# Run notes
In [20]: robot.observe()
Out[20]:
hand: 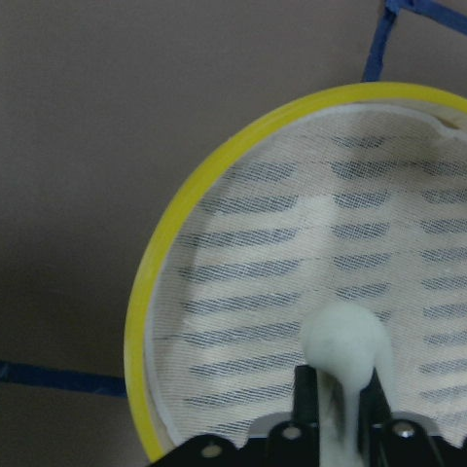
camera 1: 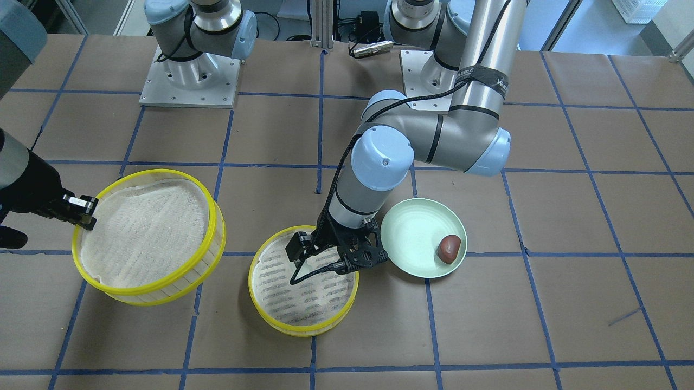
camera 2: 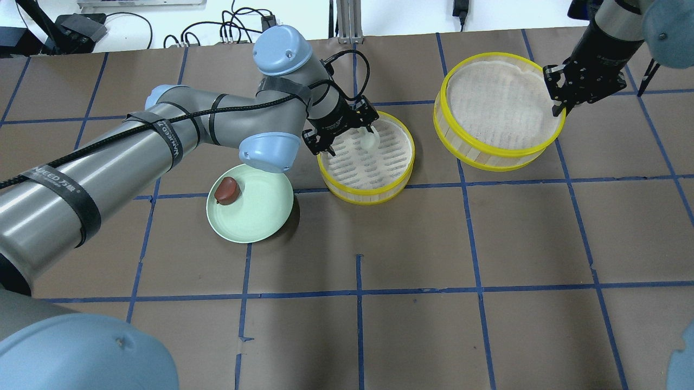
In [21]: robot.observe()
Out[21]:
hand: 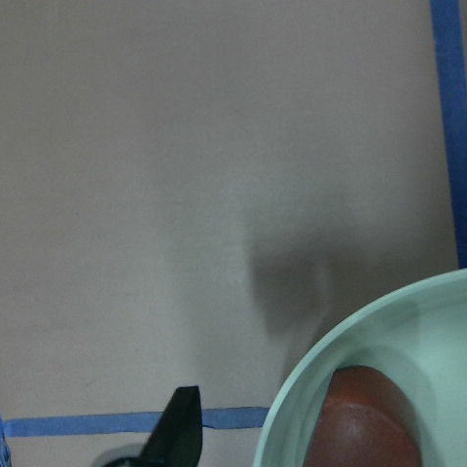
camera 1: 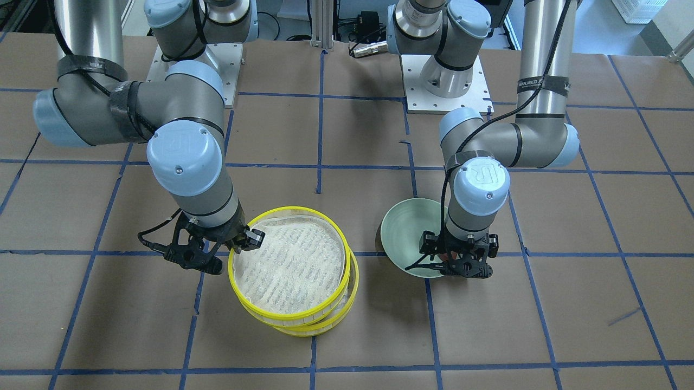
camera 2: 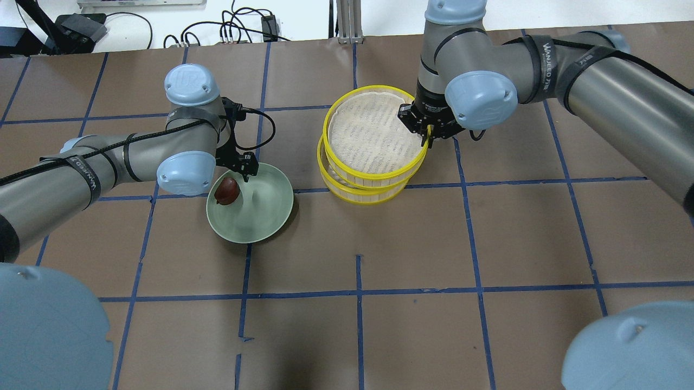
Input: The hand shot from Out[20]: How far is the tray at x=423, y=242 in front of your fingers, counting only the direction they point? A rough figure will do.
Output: around 8 cm
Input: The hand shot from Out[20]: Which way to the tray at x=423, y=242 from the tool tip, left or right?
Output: right
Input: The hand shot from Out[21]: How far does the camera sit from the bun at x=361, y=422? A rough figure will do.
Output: around 15 cm
